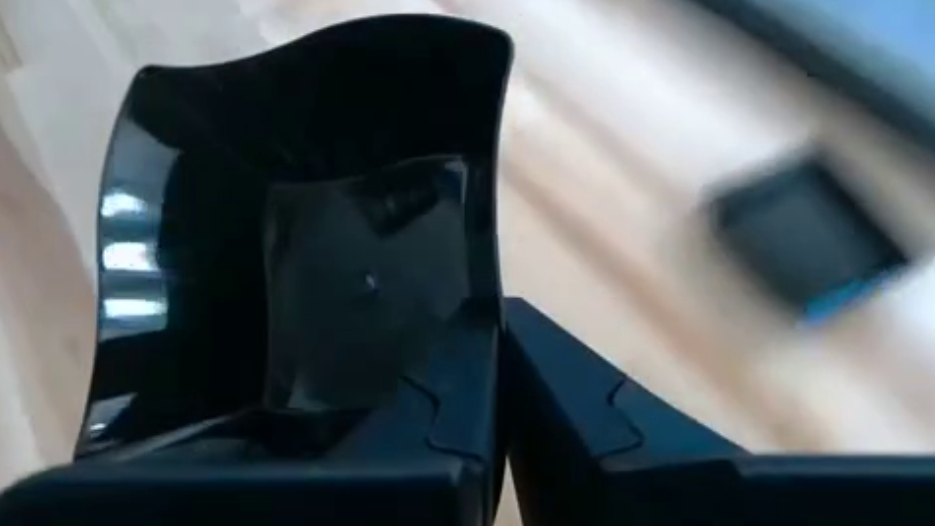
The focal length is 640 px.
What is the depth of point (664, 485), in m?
0.04
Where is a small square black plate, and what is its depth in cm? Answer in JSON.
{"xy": [798, 229], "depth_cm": 25.5}
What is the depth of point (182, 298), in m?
0.13
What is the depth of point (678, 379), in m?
0.24
